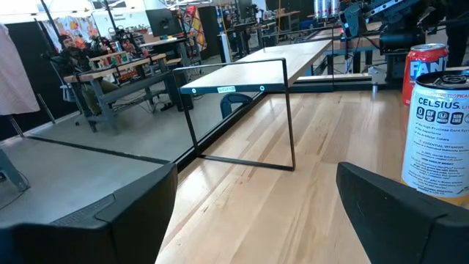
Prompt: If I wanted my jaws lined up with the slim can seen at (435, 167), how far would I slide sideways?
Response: Right: 18.2 cm

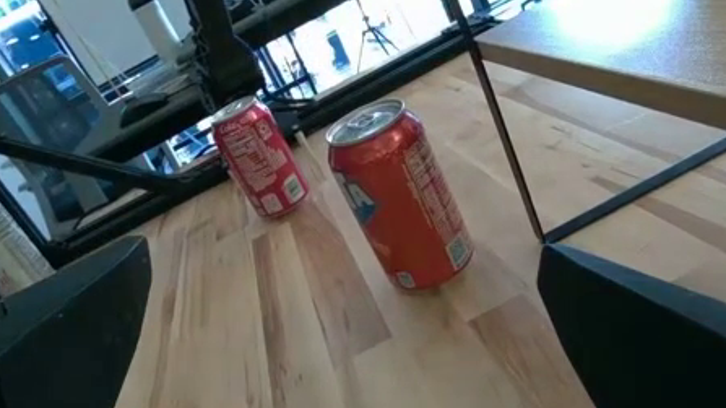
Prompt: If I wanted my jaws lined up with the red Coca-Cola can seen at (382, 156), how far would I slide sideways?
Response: Right: 3.3 cm

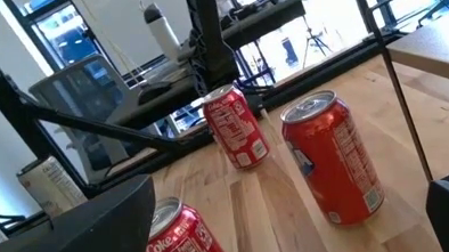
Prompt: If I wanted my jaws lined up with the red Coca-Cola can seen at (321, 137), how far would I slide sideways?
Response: Right: 3.8 cm

